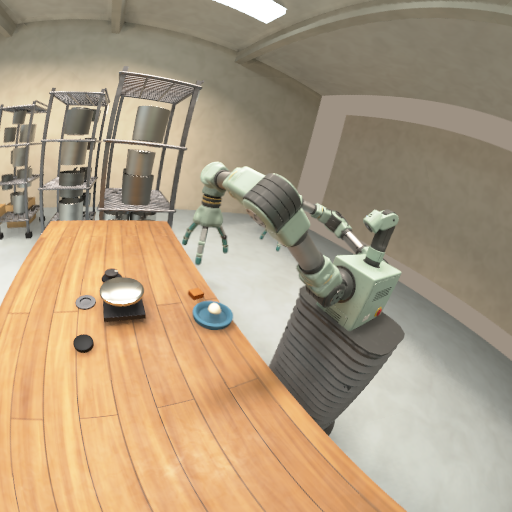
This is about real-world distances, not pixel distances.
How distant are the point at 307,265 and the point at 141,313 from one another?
0.601m

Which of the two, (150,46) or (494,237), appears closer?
(150,46)

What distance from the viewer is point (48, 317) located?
568 mm

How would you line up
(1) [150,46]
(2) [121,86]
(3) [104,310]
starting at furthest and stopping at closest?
(1) [150,46], (2) [121,86], (3) [104,310]

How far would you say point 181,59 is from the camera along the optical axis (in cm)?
348.5

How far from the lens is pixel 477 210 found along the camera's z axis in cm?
391.4

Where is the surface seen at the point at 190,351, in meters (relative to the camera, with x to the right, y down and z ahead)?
(-0.218, 0.318, 0.691)

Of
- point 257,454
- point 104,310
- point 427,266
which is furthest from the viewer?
point 427,266

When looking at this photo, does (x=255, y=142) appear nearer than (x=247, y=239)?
No

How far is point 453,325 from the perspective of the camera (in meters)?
2.950

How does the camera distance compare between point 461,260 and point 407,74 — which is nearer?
point 407,74

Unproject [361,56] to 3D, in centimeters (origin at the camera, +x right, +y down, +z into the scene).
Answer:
(203.3, -384.5, 285.1)

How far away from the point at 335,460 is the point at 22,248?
3.801 meters

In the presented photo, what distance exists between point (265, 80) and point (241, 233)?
413.4cm

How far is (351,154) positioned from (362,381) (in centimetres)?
832.3

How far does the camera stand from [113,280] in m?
0.759

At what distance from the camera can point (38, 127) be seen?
2.533 metres

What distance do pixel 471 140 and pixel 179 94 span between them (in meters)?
7.176

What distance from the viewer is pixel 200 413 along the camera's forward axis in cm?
49.4

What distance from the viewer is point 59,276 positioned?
2.564ft

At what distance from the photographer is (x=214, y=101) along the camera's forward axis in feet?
14.433

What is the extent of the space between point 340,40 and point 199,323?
15.747 ft

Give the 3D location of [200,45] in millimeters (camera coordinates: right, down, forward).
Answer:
(-1255, -4758, 3478)
